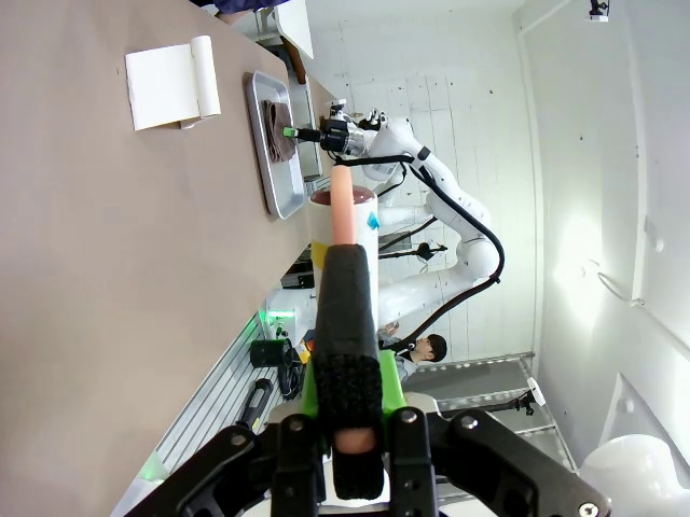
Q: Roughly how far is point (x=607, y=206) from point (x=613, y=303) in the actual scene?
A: 0.71 m
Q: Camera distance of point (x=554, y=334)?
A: 3.75 m
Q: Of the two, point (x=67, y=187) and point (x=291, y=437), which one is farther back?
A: point (x=67, y=187)
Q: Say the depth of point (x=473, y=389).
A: 4.32 m
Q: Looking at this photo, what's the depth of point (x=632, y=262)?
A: 2.11 m
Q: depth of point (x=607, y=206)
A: 2.38 m
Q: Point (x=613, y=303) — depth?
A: 2.42 m
